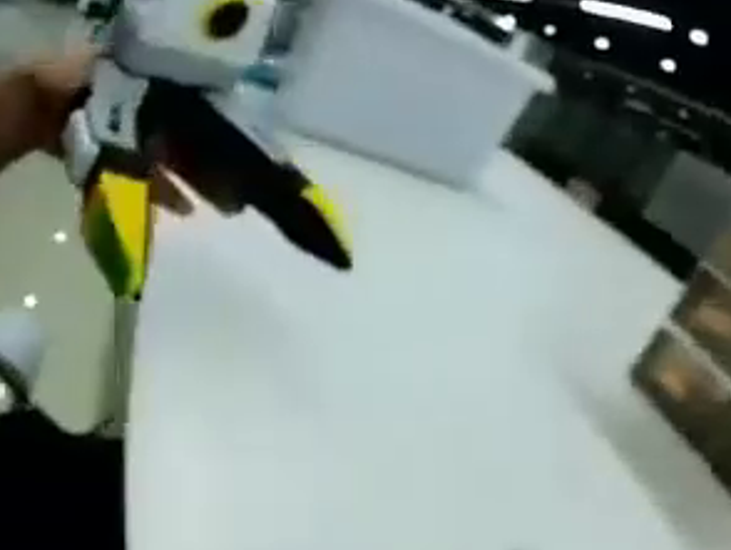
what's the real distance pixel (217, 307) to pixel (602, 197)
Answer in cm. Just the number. 593.1
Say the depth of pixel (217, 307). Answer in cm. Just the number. 30.7
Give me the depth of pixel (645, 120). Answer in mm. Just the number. 5154
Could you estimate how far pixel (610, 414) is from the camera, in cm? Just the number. 37.4
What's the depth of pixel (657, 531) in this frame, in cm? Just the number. 25.8
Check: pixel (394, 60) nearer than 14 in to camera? no
